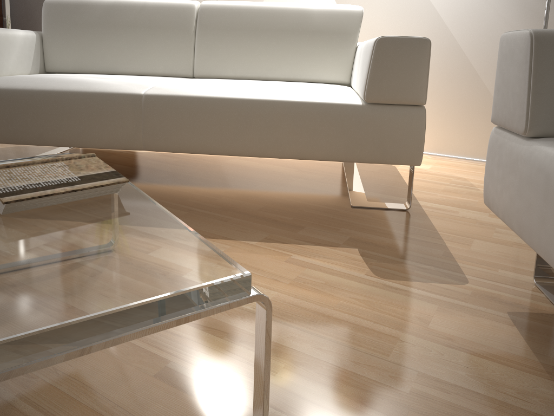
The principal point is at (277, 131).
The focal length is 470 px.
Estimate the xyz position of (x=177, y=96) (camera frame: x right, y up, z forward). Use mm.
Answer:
(-315, 112, 1494)

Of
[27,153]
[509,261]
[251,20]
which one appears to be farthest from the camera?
[27,153]

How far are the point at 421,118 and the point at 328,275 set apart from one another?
22.7 inches

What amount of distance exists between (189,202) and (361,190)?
25.8 inches

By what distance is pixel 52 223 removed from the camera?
2.36 feet

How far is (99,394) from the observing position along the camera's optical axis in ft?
2.35

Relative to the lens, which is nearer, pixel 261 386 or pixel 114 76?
pixel 261 386

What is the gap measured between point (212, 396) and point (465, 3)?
2.24m

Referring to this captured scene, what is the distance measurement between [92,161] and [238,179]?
41.9 inches

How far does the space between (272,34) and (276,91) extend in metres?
0.58

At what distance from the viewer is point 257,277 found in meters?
1.10

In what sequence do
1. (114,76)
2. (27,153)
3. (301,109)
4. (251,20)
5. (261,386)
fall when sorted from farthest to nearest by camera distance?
(27,153) > (251,20) > (114,76) > (301,109) > (261,386)

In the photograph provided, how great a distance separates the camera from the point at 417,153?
145 cm

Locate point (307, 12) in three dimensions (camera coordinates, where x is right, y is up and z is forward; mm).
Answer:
(130, 518, 2059)

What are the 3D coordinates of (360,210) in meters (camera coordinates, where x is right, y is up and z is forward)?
(0.28, -0.27, 1.61)

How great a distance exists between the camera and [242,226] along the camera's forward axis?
1425 mm

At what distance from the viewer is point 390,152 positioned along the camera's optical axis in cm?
145

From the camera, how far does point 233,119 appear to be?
1.48 metres

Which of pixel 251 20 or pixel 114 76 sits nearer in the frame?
pixel 114 76

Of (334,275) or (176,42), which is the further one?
(176,42)

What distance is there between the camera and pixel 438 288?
1079 millimetres

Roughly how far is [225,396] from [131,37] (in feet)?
5.59

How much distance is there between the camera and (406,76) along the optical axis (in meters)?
1.41
